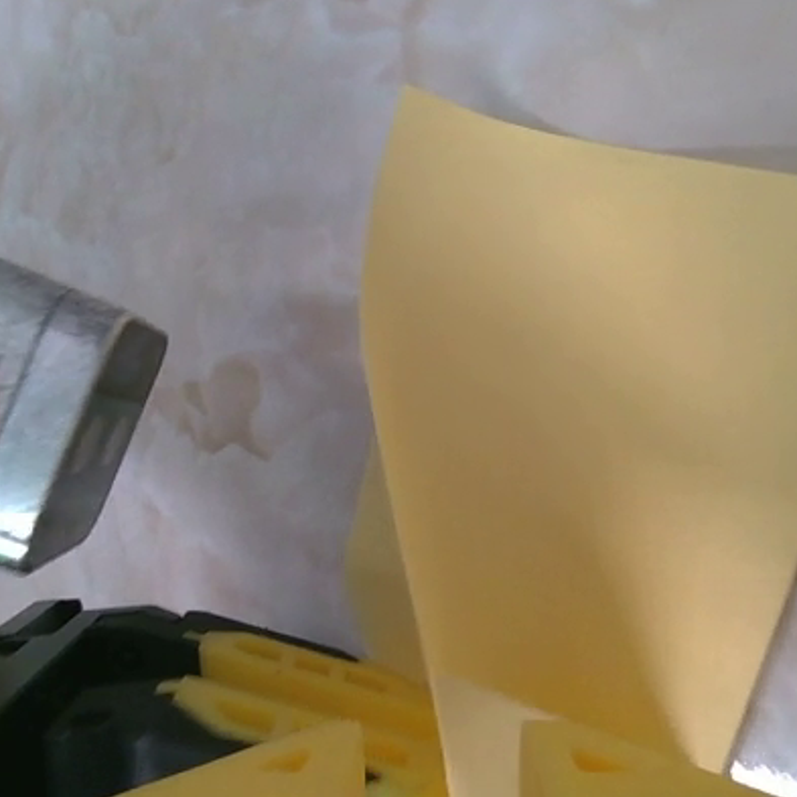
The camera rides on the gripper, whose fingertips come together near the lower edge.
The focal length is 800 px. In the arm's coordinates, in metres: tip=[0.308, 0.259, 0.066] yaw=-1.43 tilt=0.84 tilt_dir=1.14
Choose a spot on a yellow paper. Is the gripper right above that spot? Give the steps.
Yellow paper: pixel (621, 341)
Spot straight below the gripper: (668, 655)
Error right in the picture: about -0.007 m
Error up in the picture: about 0.052 m
Picture right, in the arm's axes = (cos(yaw), sin(yaw)) = (cos(-1.43), sin(-1.43)) = (0.140, -0.990)
Picture up, in the arm's axes = (-sin(yaw), cos(yaw)) = (0.990, 0.140)
Move = error right * picture right + error up * picture up = -0.007 * (0.140, -0.990) + 0.052 * (0.990, 0.140) = (0.050, 0.014) m
Target = tip + move = (0.308, 0.259) + (0.050, 0.014) = (0.358, 0.273) m
Length of the move = sqrt(0.050^2 + 0.014^2) = 0.052 m
Lined up (within 0.02 m)? 0.052 >= 0.02, so no
